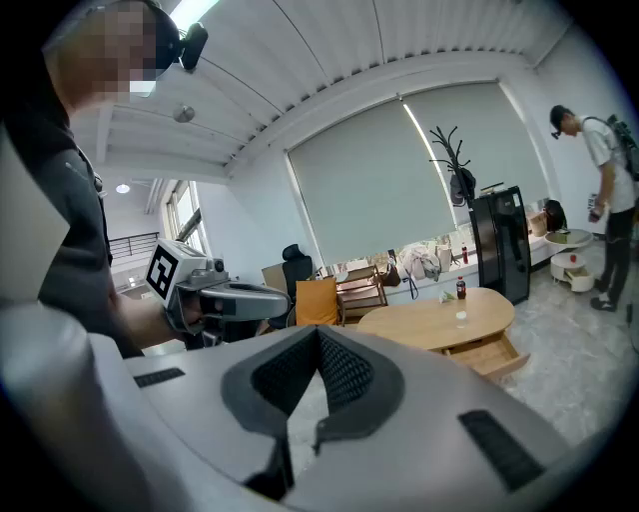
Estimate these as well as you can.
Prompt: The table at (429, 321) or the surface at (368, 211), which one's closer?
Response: the table at (429, 321)

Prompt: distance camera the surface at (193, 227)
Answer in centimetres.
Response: 353.5 centimetres

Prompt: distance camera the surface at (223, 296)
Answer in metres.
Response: 0.147 metres

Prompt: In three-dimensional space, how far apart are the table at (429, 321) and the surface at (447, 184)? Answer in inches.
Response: 60.1 inches

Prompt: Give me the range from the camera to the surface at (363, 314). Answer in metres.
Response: 1.745 metres

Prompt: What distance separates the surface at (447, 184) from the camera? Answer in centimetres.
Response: 131.2 centimetres

